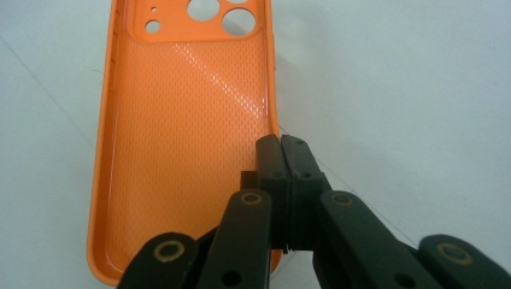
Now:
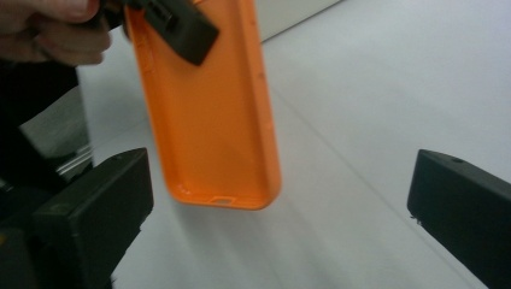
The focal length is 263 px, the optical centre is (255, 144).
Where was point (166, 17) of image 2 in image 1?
moved
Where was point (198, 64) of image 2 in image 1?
moved
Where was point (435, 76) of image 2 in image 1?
out of view
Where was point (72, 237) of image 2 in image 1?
on the gripper
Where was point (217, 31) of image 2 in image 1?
moved
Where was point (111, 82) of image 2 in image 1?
out of view
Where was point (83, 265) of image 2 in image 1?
on the gripper
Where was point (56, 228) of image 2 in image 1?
on the gripper
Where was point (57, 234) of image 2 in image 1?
on the gripper
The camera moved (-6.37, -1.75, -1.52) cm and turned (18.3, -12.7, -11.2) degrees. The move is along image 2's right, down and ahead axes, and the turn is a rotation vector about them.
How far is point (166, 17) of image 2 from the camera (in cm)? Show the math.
Match in image 1: it moved, so can't triangulate
Depth ≈ 12.9 cm
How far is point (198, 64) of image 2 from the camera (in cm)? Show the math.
Match in image 1: it moved, so can't triangulate
Depth ≈ 13.8 cm
